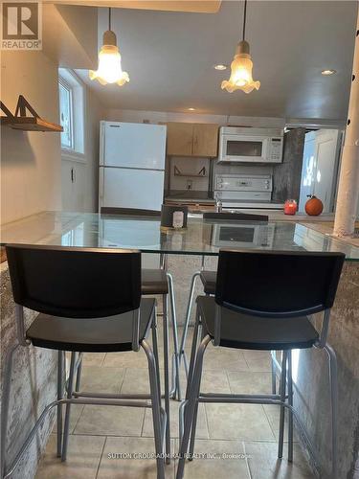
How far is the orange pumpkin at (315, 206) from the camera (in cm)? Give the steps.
Edges: (313, 194), (313, 216)
Real span ≈ 20.0 cm
Span in the image = 216 − 194 = 22 px
Focal length ≈ 340 px
Depth = focal length × real span ÷ span in the image = 340 × 20.0 ÷ 22 = 309.1 cm
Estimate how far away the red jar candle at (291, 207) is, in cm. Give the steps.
Edges: (290, 199), (290, 215)
Real span ≈ 15.5 cm
Span in the image = 215 − 199 = 16 px
Depth = focal length × real span ÷ span in the image = 340 × 15.5 ÷ 16 = 329.4 cm
